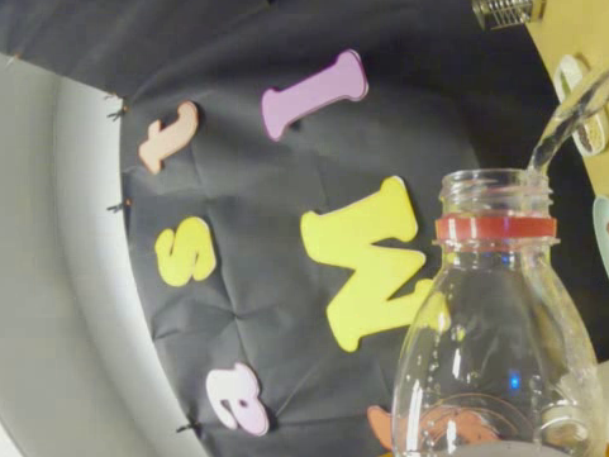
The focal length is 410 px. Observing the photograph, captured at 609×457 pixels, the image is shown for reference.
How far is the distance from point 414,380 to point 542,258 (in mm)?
47

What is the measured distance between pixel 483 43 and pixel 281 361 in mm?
989

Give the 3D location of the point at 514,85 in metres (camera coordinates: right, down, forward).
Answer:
(0.393, -0.355, 0.733)

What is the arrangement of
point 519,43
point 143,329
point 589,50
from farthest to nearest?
point 143,329 > point 519,43 > point 589,50

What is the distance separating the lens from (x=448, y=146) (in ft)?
2.616

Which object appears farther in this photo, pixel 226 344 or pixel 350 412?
pixel 226 344

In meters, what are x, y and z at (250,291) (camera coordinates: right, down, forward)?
(-0.150, 0.180, 1.086)

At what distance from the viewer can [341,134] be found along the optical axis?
93.8 centimetres

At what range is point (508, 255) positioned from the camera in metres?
0.086

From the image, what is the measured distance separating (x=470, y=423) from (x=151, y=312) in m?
1.408

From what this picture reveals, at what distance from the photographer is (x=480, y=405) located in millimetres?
78

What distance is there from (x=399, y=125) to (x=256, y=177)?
39.8 centimetres

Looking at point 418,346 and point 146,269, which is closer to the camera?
point 418,346

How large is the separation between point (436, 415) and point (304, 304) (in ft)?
3.020

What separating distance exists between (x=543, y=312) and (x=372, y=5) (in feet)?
3.560

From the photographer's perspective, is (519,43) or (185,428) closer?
(519,43)

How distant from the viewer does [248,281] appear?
108.7cm

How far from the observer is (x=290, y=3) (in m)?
1.066

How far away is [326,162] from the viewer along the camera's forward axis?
95.9 cm

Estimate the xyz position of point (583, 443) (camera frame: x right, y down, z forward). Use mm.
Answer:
(60, 59, 68)

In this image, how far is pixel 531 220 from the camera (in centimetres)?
8.5

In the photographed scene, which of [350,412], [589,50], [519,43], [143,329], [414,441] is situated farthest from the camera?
[143,329]

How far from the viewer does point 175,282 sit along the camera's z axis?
4.122 ft
